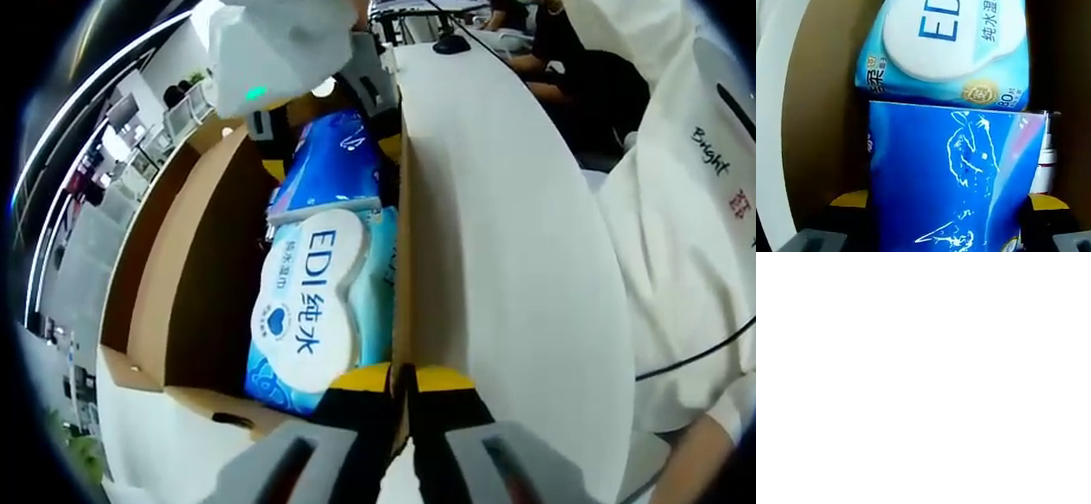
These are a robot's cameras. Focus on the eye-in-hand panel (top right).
**Question:** what depth is the glossy blue pack seen at (950, 199) at
**Answer:** Roughly 0.08 m

**Question:** How distant is the glossy blue pack seen at (950, 199) from point (834, 197)?
**Answer:** Roughly 0.07 m

**Question:** Checking: how far is point (880, 241) from my camera right now?
**Answer:** Roughly 0.08 m

**Question:** Where along the depth axis is point (833, 69), counting from the camera?
**Answer:** Roughly 0.08 m

